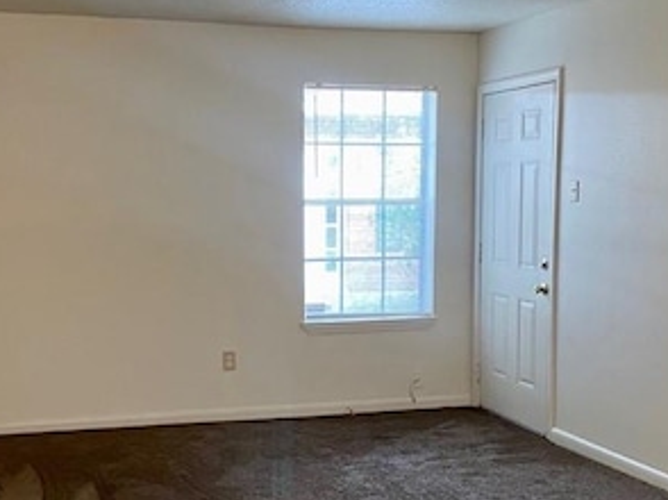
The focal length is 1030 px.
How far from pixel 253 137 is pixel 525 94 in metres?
1.52

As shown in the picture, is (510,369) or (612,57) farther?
(510,369)

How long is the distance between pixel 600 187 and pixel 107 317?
107 inches

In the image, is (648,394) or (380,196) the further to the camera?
(380,196)

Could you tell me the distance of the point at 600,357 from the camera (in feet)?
16.6

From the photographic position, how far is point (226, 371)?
19.4 ft

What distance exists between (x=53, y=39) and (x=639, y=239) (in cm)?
317

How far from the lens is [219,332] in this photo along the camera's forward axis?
19.3 ft

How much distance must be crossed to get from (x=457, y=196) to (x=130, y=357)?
2174 millimetres

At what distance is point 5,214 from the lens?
553 centimetres

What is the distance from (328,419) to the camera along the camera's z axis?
19.6 feet

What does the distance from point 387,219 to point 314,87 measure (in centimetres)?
90

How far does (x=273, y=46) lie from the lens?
19.4ft

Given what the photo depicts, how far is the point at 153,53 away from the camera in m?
5.71

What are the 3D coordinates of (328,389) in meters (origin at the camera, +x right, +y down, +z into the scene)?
(-0.04, 0.84, 6.12)

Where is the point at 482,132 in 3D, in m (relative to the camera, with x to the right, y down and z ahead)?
(0.88, -0.68, 6.22)

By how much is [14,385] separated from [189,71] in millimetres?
1982

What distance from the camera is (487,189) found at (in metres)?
6.16

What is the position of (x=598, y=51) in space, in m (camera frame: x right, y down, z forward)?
(1.26, -0.94, 5.08)

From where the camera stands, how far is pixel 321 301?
20.2 ft

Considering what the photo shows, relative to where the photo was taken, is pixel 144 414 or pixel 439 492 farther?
pixel 144 414
